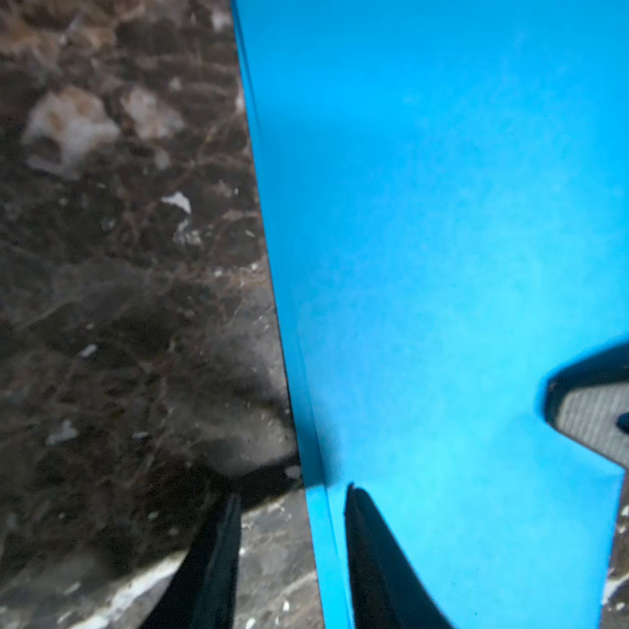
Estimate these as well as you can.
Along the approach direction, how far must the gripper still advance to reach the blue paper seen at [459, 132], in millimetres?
34

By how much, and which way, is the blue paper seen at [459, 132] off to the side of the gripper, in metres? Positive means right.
0.04

